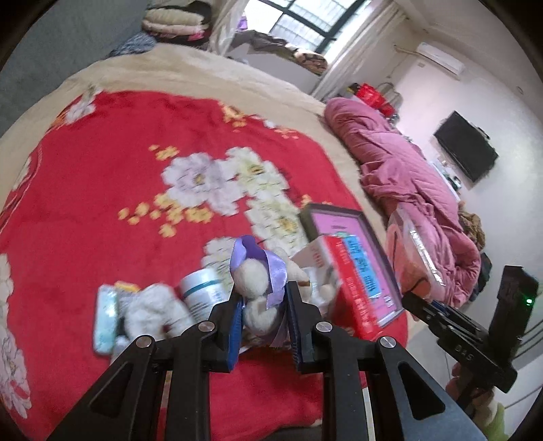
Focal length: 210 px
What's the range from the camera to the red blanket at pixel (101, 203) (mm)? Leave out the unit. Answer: 242
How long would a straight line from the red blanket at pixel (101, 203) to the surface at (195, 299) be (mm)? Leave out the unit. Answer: 209
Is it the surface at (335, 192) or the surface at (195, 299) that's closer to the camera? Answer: surface at (195, 299)
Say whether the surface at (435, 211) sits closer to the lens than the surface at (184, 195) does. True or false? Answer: False
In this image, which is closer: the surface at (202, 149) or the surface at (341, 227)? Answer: surface at (202, 149)
